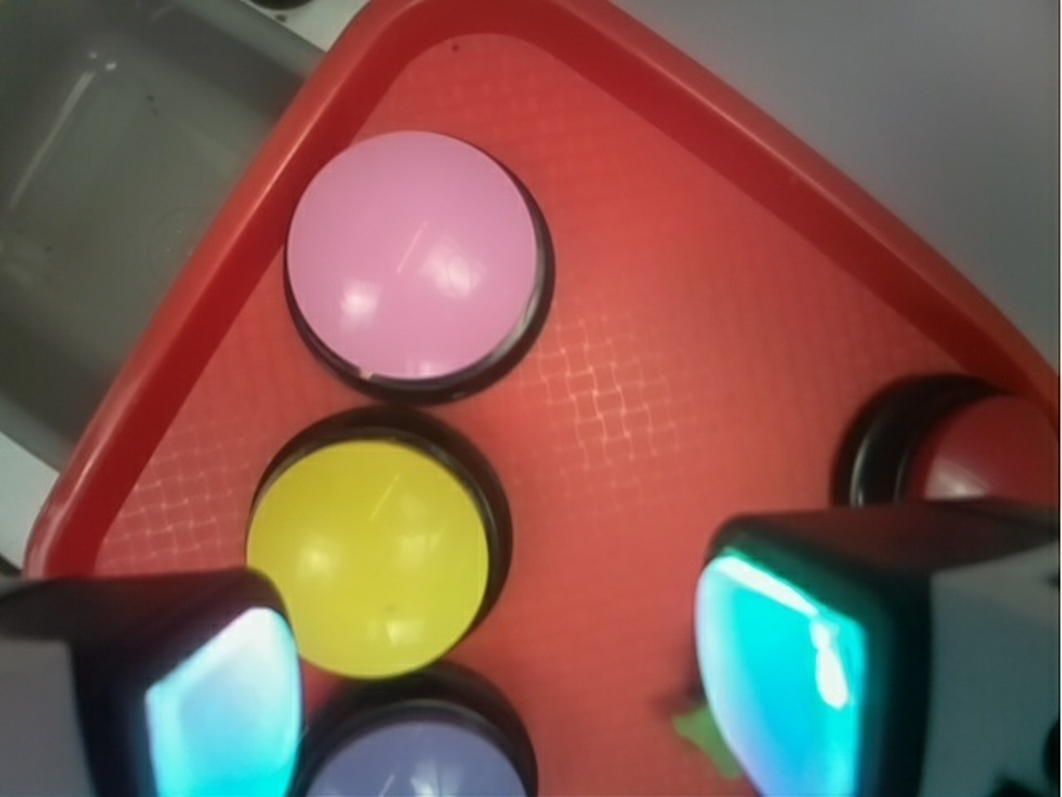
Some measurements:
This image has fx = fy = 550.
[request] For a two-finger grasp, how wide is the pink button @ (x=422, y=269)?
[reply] I'd estimate 0.076 m.
